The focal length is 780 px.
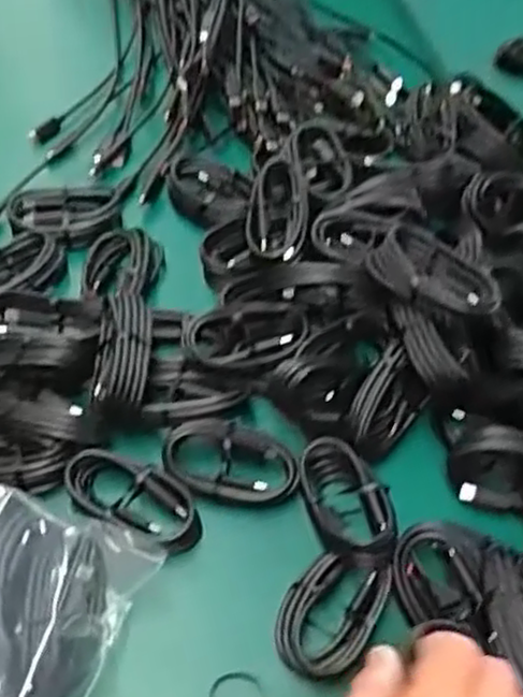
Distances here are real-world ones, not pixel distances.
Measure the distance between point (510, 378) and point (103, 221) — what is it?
11.46 inches

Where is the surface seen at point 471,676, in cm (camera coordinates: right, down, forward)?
(8.1, 12.7, 28.9)

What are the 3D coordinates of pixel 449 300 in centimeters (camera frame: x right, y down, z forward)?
(10.1, -2.5, 42.0)

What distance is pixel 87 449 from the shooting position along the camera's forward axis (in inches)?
16.37

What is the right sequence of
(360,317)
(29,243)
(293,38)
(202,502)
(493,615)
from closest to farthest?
(493,615), (202,502), (360,317), (29,243), (293,38)

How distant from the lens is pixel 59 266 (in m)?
0.521

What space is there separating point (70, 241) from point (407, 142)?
0.255 m

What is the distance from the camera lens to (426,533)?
37.5 cm

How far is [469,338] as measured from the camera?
0.429 m

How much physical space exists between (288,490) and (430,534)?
81mm

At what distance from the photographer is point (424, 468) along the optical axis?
0.442 m

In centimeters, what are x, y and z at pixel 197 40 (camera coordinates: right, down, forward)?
(-4.9, -23.4, 62.2)

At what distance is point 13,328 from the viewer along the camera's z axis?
46.6 cm

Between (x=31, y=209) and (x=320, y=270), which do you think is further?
(x=31, y=209)

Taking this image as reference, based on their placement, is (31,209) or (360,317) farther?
(31,209)

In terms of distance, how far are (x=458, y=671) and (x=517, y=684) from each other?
0.035m

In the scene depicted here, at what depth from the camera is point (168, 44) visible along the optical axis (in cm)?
64.9

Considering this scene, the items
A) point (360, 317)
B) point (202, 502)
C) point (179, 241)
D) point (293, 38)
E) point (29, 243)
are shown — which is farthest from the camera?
point (293, 38)

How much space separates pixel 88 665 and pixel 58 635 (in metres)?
0.023

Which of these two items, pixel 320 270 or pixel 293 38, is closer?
pixel 320 270

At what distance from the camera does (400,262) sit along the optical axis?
0.438 meters

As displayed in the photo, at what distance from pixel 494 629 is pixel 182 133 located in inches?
15.87

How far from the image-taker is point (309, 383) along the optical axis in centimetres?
46.2
